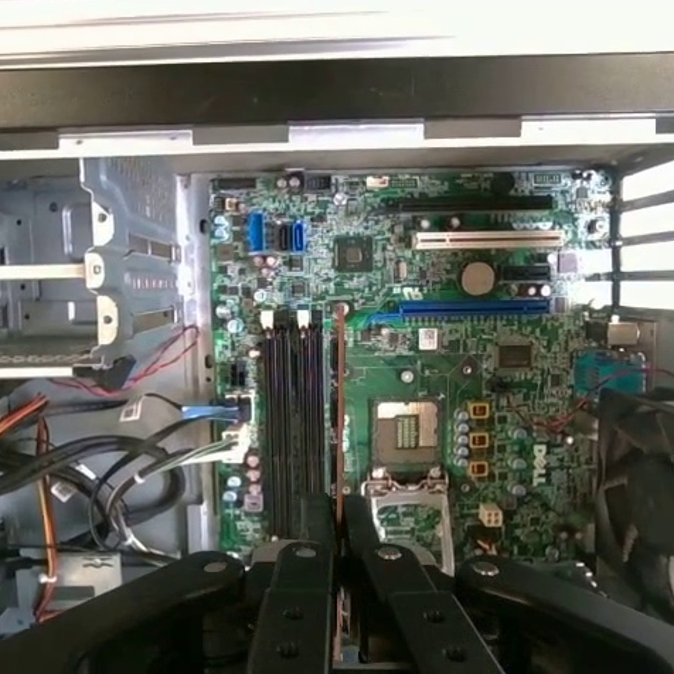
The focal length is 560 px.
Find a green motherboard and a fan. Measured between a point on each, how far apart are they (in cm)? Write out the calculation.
Green motherboard: at (455, 271), depth ~ 34.0 cm
Fan: at (666, 458), depth ~ 24.4 cm
Difference across the image ~ 11.5 cm
Depth difference = 34.0 - 24.4 = 9.6 cm
Distance = sqrt(difference across the image**2 + depth difference**2) = sqrt(11.5**2 + 9.6**2) = 15.0 cm
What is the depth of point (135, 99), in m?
0.180
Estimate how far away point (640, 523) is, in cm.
26.4
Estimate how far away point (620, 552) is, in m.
0.281
